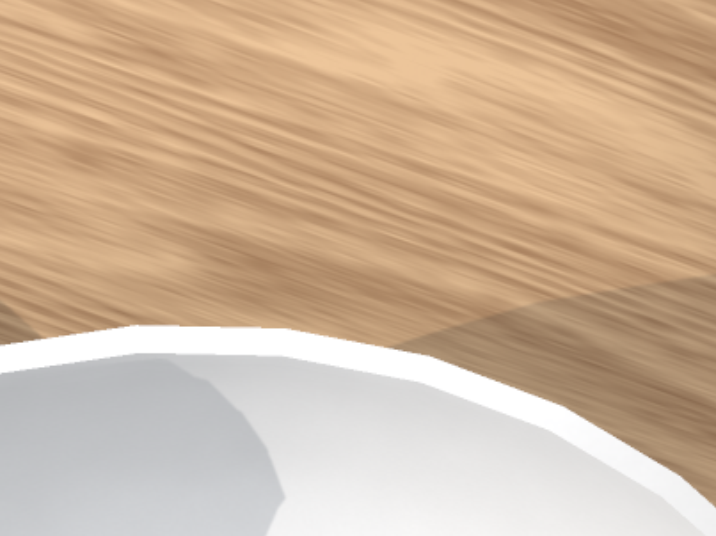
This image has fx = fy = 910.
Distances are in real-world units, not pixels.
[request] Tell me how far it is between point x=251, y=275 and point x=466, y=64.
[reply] 0.045 m.
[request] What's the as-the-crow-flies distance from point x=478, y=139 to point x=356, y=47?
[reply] 0.023 m.
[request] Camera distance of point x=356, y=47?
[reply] 0.135 m.
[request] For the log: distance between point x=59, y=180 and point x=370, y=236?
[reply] 0.048 m.
